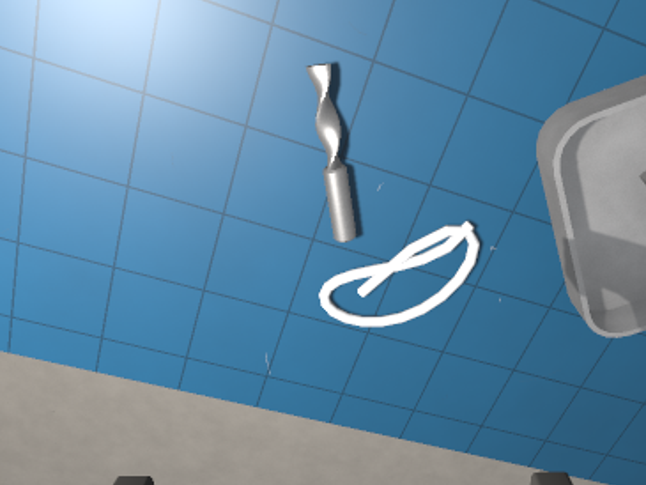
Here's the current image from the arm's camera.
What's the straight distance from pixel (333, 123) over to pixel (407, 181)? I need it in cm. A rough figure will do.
5 cm
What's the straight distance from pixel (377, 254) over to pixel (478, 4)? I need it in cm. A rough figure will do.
14 cm
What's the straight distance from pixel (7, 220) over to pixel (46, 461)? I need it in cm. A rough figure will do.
134 cm
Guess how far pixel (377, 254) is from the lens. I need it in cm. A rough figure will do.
33 cm
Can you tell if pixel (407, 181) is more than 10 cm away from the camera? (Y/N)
Y
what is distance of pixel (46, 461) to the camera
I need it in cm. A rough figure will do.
143 cm
